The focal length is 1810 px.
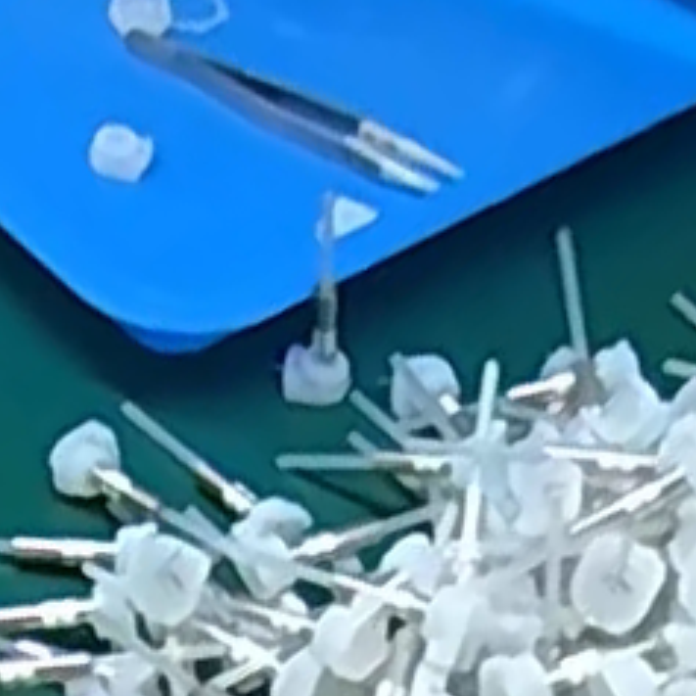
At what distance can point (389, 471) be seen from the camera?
0.47 meters

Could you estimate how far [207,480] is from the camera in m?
0.47

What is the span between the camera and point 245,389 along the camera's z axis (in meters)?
0.51

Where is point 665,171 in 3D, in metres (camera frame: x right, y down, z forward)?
(0.103, -0.057, 0.613)

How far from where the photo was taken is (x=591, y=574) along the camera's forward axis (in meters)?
0.38

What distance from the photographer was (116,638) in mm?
414

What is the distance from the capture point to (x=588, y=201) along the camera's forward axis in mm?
593

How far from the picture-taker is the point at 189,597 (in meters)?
0.41

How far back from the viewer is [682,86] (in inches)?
24.06

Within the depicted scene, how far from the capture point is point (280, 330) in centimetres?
51.1
